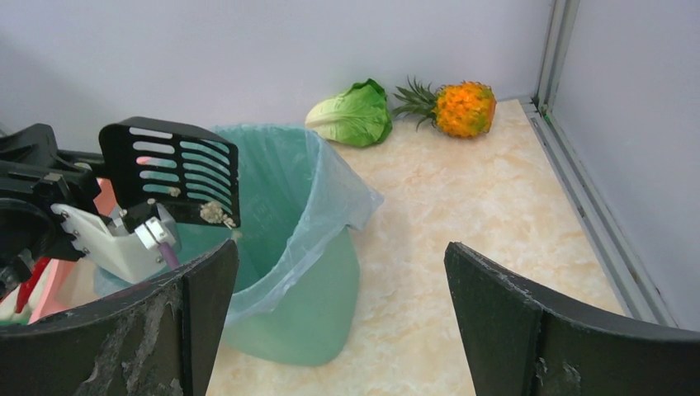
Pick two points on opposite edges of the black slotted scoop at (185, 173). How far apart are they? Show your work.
Actual size ≈ 11.4 cm
Edges: (104, 161), (237, 181)
Apparent size = √((237 − 104)² + (181 − 161)²) = 134 px
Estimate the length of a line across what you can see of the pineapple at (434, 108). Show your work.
Actual size ≈ 18.5 cm
Edges: (400, 107), (494, 110)
Apparent size = √((494 − 400)² + (110 − 107)²) = 94 px
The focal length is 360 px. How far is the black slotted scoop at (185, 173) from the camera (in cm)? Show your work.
Depth = focal length × actual size ÷ apparent size = 360 × 11.4 ÷ 134 = 30.6 cm
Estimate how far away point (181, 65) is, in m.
0.701
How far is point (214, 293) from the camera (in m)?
0.121
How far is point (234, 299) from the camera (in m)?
0.271
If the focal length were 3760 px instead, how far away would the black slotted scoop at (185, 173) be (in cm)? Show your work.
Depth = focal length × actual size ÷ apparent size = 3760 × 11.4 ÷ 134 = 319.9 cm
